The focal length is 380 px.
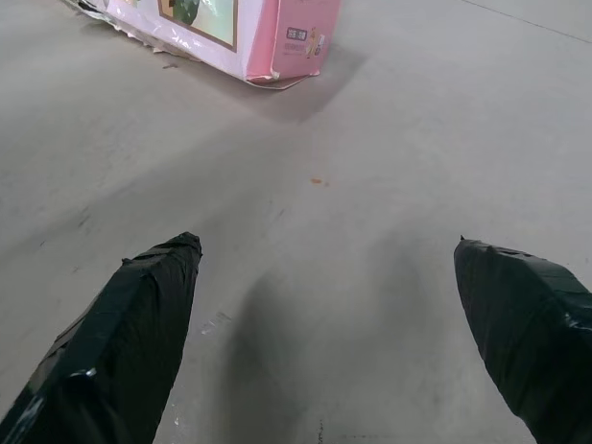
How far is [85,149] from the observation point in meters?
0.161

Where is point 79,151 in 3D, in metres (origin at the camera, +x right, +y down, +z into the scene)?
(-0.093, -0.030, 0.160)

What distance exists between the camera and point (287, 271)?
0.127m

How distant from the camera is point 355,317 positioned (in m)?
0.117

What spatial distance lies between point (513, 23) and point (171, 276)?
0.283m

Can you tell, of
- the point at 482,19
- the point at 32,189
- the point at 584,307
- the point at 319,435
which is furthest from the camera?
the point at 482,19

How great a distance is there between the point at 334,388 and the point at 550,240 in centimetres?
9.8

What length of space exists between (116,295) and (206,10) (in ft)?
0.532

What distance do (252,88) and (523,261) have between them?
0.154 m

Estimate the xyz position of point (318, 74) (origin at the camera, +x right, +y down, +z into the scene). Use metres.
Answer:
(0.012, -0.080, 0.205)

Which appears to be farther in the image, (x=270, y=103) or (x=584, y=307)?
(x=270, y=103)

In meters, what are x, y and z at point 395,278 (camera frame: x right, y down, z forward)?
(0.033, 0.019, 0.126)

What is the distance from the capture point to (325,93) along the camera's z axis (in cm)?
19.2

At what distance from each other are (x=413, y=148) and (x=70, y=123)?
157mm

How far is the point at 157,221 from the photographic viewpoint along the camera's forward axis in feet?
0.451

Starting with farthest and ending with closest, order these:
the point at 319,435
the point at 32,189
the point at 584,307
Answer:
1. the point at 32,189
2. the point at 319,435
3. the point at 584,307

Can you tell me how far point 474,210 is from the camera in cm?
14.7

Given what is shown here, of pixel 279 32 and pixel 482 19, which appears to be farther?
pixel 482 19

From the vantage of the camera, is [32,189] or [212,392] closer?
[212,392]

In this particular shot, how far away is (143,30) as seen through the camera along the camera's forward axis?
0.209 meters

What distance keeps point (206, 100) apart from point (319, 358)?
5.31 inches

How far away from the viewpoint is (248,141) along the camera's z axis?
168 millimetres

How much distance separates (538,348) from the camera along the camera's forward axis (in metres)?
0.068
